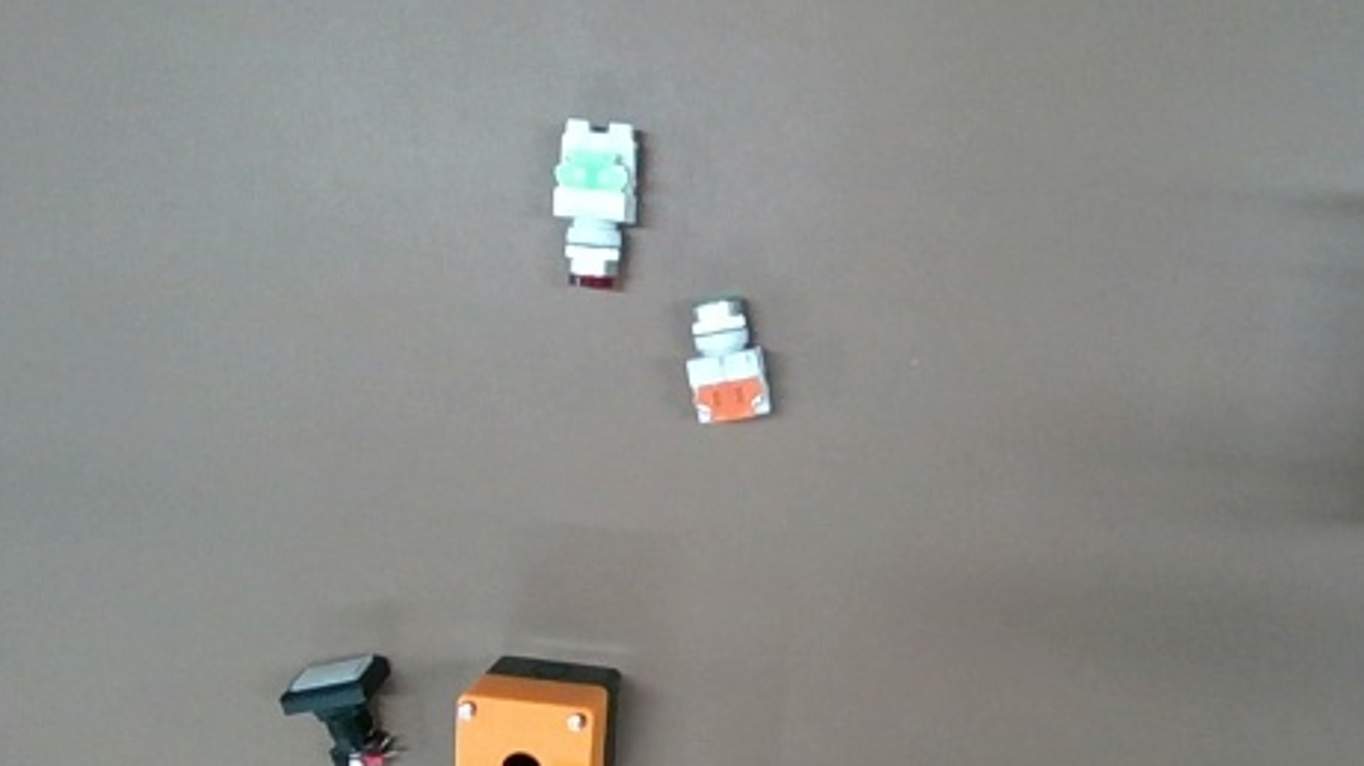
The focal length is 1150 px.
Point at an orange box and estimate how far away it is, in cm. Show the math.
Position in the image: (537, 717)
Edge pixels: (457, 744), (610, 757)
Span in pixels = √((610 - 457)² + (757 - 744)²) = 154 px
Actual span ≈ 7.9 cm
Distance = focal length × actual span / span in pixels = 1150 × 7.9 / 154 = 59.0 cm
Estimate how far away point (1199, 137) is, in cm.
58.2
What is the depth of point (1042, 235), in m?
0.595
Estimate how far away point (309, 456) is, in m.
0.635
